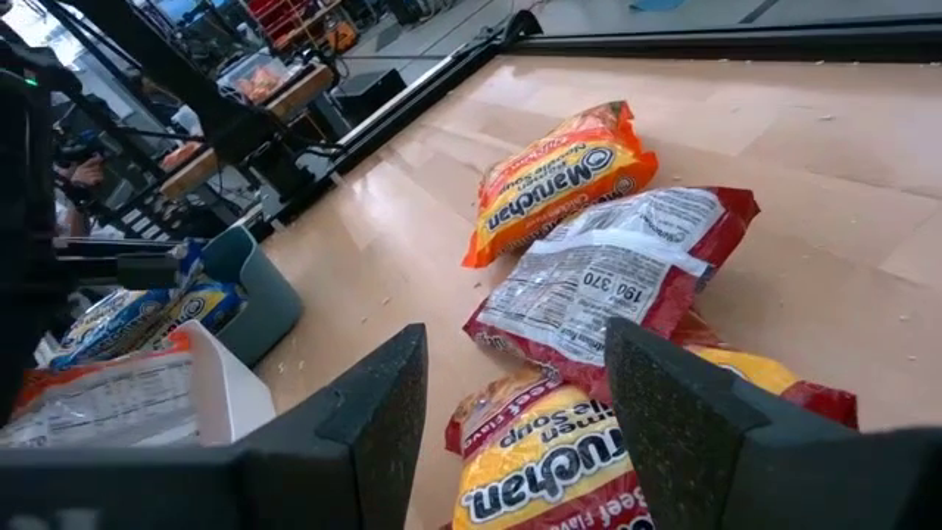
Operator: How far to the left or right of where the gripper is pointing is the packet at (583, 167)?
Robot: right 6.2 centimeters
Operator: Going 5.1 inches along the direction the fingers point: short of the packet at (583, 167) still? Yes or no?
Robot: yes
